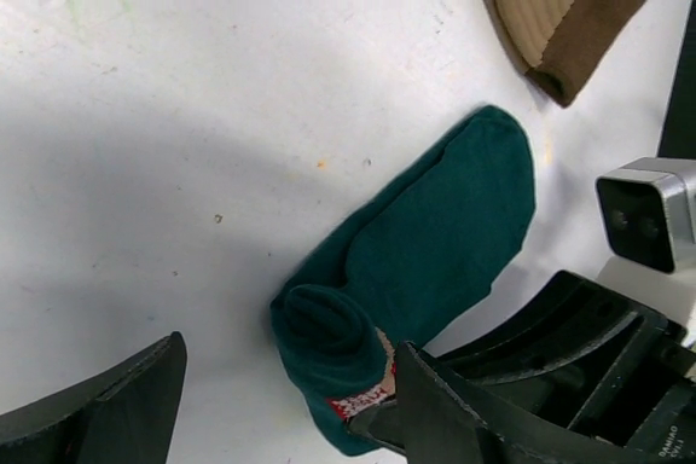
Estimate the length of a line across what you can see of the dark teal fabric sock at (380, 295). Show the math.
Real span ≈ 15.3 cm
Edges: (305, 396), (513, 120)
Span in pixels = √((513 - 305)² + (396 - 120)²) = 346 px
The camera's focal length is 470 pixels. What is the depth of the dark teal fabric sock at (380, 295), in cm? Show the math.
Depth = focal length · real span / span in pixels = 470 · 15.3 / 346 = 20.8 cm
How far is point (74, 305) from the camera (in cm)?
14.2
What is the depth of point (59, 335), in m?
0.143
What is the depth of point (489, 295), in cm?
26.0
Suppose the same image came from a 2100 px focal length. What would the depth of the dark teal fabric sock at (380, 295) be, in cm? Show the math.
Depth = focal length · real span / span in pixels = 2100 · 15.3 / 346 = 92.9 cm
